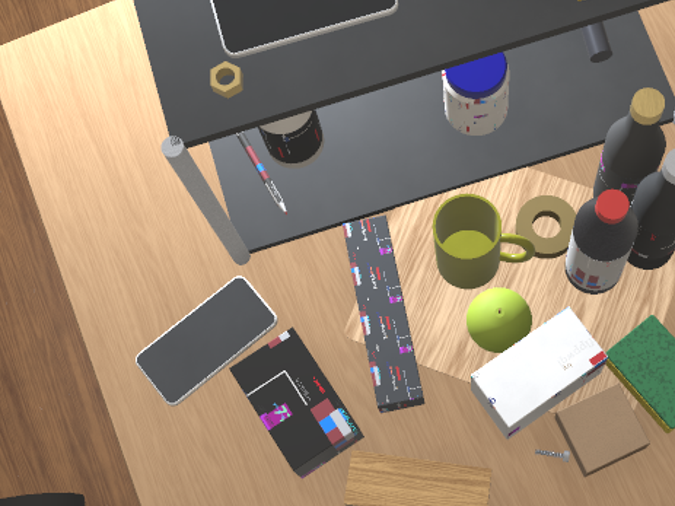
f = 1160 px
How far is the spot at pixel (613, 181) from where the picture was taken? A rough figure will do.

1.2 metres.

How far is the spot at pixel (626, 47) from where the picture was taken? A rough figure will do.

1.3 metres.

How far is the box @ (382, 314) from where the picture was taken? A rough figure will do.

1.2 metres.

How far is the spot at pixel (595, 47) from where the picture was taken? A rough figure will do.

1.3 metres.

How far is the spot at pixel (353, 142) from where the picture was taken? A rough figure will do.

1.3 metres.

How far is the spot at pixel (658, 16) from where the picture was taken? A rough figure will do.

1.3 metres.

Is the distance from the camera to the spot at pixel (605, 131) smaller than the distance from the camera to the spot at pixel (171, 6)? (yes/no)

No.

